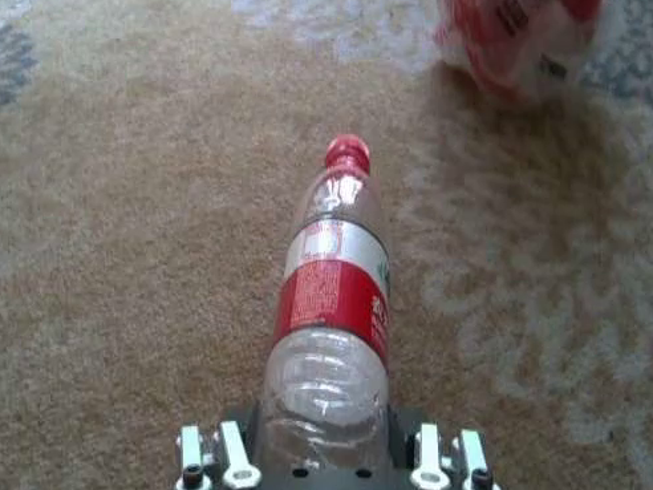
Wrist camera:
Distance of the crumpled red-and-white wad near 523,13 from the lens?
A. 1408 mm
B. 374 mm
C. 726 mm
D. 2732 mm
B
Distance of the point at 439,340 from the lens?
A. 182 mm
B. 257 mm
C. 363 mm
B
Distance of the point at 90,465 from the lens?
A. 76 mm
B. 207 mm
C. 125 mm
D. 343 mm
B
Distance of the point at 220,252 from the lens?
A. 297 mm
B. 153 mm
A
Distance of the point at 44,400 from the lens?
A. 124 mm
B. 421 mm
C. 229 mm
D. 67 mm
C
Distance of the point at 421,19 from the lens?
A. 522 mm
B. 1056 mm
C. 258 mm
A
